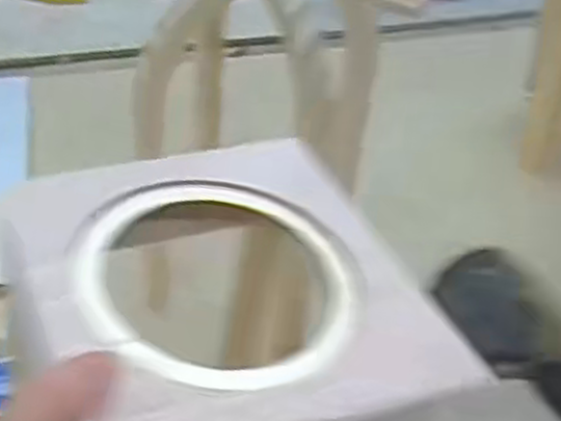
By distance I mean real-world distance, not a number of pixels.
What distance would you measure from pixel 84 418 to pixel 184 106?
0.38 metres

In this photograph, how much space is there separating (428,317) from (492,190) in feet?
1.44

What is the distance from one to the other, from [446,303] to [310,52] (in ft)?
0.45

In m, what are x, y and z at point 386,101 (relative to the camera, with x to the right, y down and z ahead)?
(0.090, -0.097, 0.756)

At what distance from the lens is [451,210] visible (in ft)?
2.23

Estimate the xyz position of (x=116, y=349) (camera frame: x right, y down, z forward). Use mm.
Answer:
(-47, 40, 234)

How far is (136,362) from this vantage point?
9.24 inches

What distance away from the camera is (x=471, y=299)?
0.41 m

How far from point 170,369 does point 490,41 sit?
64.8 cm

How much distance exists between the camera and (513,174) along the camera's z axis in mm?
708

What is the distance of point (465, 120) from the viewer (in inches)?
29.46

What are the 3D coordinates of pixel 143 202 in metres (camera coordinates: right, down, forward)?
(-0.049, -0.003, 0.289)

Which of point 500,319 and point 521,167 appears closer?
point 500,319

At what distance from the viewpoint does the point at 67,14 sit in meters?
0.90

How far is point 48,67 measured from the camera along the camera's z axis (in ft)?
2.69

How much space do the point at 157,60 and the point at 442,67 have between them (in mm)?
394

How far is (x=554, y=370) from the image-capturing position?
399mm

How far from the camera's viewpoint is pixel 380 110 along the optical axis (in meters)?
0.75

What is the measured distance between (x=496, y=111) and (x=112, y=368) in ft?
1.91
